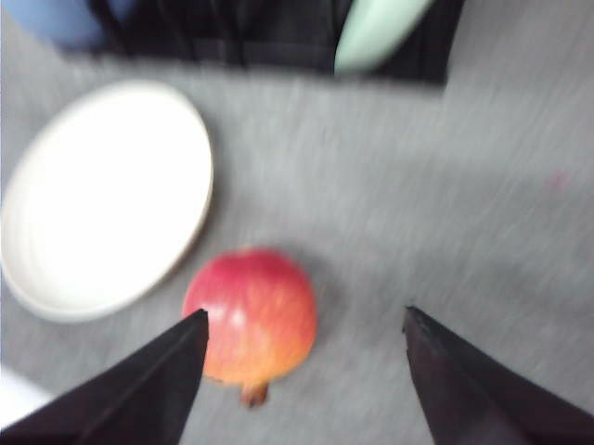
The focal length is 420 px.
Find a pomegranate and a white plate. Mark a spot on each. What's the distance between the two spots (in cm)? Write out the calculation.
Pomegranate: at (256, 297), depth ≈ 20.9 cm
White plate: at (108, 197), depth ≈ 35.8 cm
Offset across the image ≈ 15.5 cm
Depth offset = 35.8 - 20.9 = 14.9 cm
Straight-line distance = √(offset across the image² + depth offset²) = √(15.5² + 14.9²) = 21.5 cm
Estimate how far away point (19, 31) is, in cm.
49.1
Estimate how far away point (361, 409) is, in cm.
24.3
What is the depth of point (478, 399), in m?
0.082
